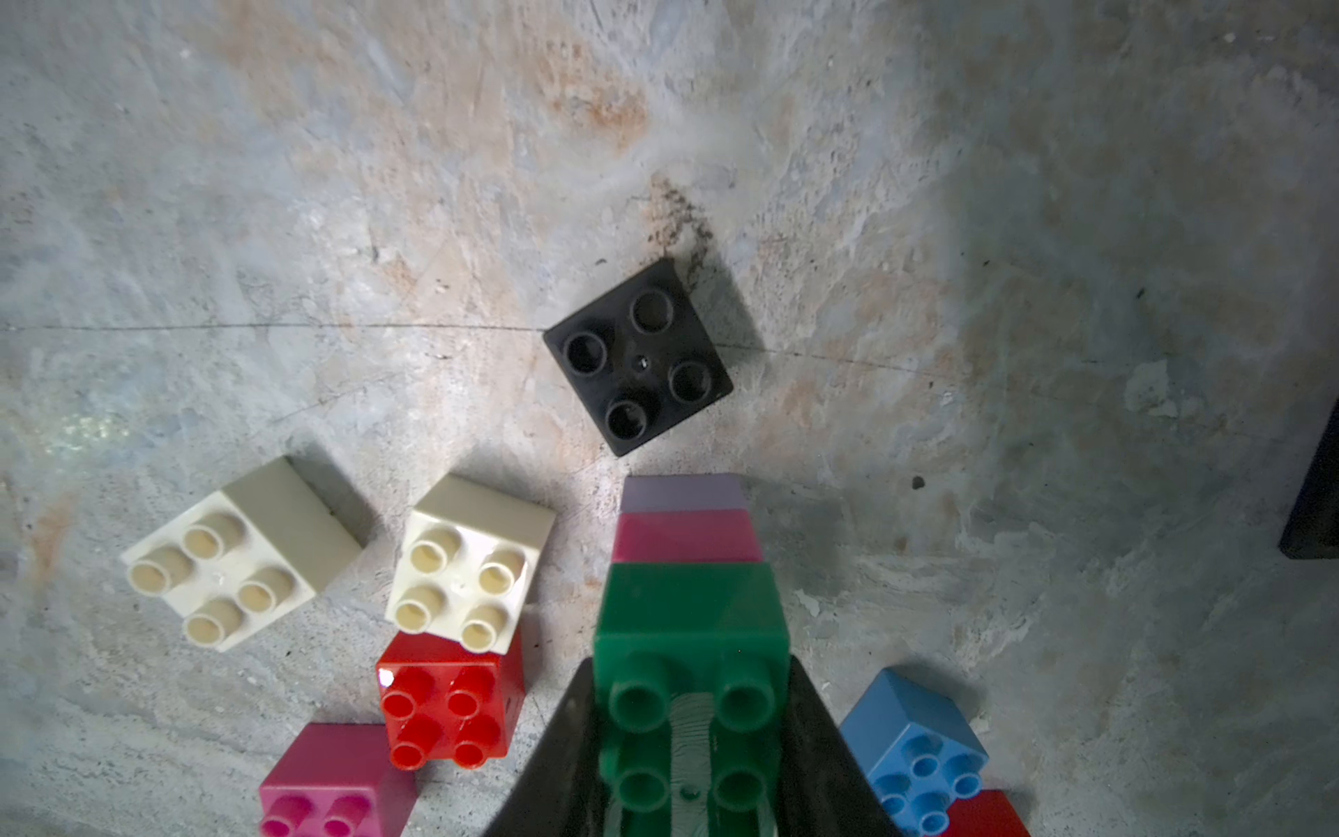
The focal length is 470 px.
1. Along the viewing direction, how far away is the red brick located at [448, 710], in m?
0.121
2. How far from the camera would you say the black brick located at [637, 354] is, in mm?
101
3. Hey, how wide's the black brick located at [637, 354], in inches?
1.2
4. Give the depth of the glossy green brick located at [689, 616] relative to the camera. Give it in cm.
7.8
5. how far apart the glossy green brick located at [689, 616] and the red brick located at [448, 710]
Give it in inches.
3.4
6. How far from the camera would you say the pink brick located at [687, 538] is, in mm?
101
